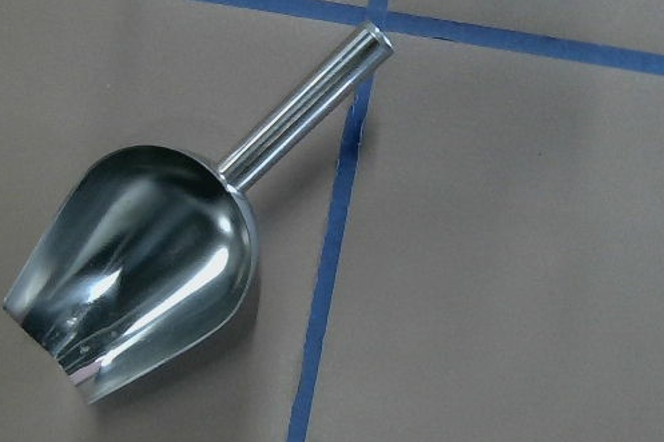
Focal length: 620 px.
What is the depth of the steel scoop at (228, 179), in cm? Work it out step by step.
True span ≈ 21.6 cm
Edges: (45, 349), (384, 36)
Span in the image = √((384 - 45)² + (349 - 36)²) = 461 px
Distance = focal length × true span / span in the image = 620 × 21.6 / 461 = 29.0 cm
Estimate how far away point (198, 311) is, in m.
0.291
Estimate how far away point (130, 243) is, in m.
0.287
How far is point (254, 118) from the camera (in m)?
0.304
